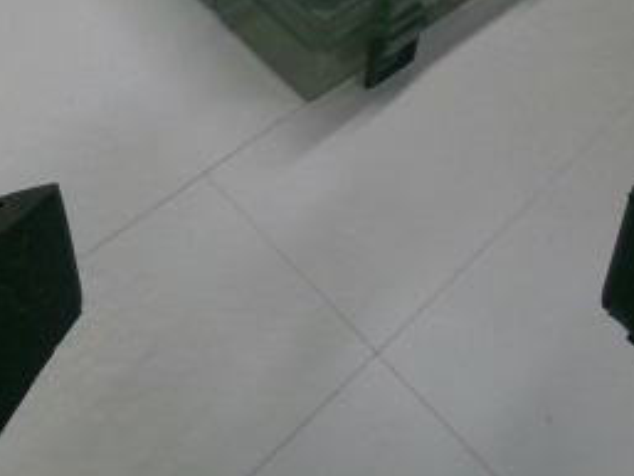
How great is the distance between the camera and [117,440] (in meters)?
0.16

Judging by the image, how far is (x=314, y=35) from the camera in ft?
0.60

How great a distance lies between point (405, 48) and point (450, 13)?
54 millimetres

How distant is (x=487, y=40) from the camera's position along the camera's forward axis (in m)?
0.25

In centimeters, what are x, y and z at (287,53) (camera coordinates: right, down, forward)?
(-1.2, -7.2, 21.0)

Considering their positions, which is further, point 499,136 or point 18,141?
point 499,136

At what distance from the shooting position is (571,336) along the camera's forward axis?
191mm

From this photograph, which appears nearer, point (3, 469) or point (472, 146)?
point (3, 469)

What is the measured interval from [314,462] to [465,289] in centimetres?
8.0

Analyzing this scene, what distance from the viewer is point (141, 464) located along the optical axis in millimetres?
156

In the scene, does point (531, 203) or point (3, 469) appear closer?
point (3, 469)

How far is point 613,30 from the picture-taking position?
26.2cm

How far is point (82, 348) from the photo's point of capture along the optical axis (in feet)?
0.56

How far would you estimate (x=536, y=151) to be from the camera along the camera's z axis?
22.6 cm

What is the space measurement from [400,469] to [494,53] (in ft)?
0.61

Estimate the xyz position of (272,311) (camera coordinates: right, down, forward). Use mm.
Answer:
(-15, 25, 182)

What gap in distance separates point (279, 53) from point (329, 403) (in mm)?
136

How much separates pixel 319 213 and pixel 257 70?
0.07 m

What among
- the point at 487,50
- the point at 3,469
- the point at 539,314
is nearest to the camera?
the point at 3,469

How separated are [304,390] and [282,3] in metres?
0.13

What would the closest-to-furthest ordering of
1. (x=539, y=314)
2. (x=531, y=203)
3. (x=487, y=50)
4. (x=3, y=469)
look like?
(x=3, y=469), (x=539, y=314), (x=531, y=203), (x=487, y=50)

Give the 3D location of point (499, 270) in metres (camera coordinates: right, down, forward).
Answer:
(0.068, 0.012, 0.200)

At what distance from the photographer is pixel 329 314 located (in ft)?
0.60
